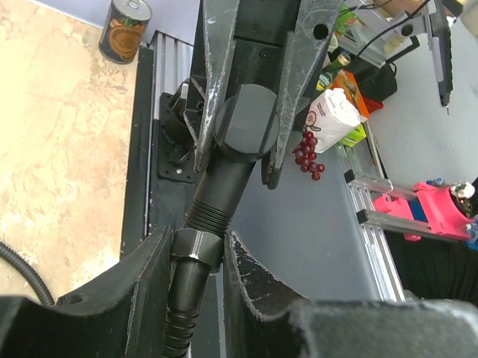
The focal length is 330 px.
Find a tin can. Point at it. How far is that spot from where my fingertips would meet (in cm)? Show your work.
Where the fingertips would meet: at (195, 233), depth ≈ 14.8 cm
Tin can: at (129, 13), depth ≈ 57.6 cm
Forward = object depth − fingertip depth = 57.6 − 14.8 = 42.8 cm
Right of the fingertips ≈ -14.2 cm
Down from the fingertips ≈ -31.8 cm
Total distance = √(forward² + right² + down²) = √(42.8² + (-14.2)² + (-31.8)²) = 55.2 cm
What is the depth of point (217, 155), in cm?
13.4
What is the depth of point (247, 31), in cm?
17.8
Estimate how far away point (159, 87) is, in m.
0.674
